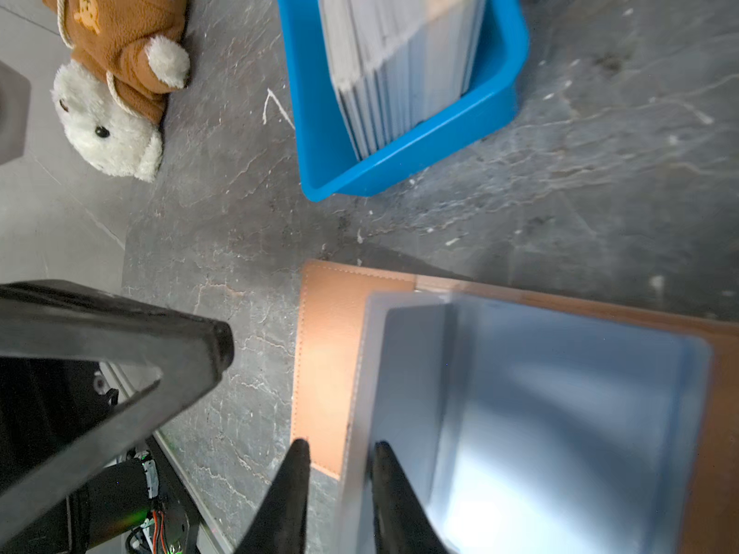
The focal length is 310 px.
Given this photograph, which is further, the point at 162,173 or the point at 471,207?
the point at 162,173

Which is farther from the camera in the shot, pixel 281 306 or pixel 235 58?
pixel 235 58

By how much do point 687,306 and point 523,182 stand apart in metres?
0.06

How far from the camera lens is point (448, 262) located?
0.476 ft

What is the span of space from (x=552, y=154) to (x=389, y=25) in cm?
7.4

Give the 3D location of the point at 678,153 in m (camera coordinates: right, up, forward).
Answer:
(0.094, 0.035, 0.105)

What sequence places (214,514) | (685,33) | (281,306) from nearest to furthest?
(685,33)
(281,306)
(214,514)

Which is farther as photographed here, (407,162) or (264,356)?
(264,356)

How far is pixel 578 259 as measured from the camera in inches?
4.62

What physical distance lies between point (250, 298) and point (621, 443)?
0.22 meters

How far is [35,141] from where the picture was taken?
41.0 centimetres

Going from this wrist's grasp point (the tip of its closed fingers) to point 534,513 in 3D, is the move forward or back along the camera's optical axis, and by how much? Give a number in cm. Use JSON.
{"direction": "forward", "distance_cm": 2.2}

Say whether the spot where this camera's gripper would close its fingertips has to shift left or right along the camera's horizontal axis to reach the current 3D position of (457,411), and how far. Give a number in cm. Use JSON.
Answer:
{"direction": "right", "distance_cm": 4.7}

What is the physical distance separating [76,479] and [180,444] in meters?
0.28

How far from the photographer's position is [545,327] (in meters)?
0.12

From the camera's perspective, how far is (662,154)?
107mm

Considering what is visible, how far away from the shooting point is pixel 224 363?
0.10 meters

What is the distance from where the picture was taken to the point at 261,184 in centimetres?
23.6

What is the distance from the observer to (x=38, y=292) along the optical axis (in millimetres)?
90

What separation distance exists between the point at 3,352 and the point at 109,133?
383mm

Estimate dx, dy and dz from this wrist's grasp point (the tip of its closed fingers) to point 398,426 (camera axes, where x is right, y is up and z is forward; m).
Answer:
(0.019, 0.003, 0.012)

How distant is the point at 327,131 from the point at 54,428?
150 mm

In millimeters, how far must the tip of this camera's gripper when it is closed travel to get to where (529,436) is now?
73

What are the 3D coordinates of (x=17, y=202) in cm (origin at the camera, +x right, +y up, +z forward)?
(-51.3, 10.2, 40.5)

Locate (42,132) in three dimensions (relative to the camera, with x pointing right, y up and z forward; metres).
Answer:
(-0.482, 0.201, 0.414)

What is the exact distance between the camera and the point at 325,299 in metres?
0.18

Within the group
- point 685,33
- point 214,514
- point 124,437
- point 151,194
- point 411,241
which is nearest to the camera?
point 124,437
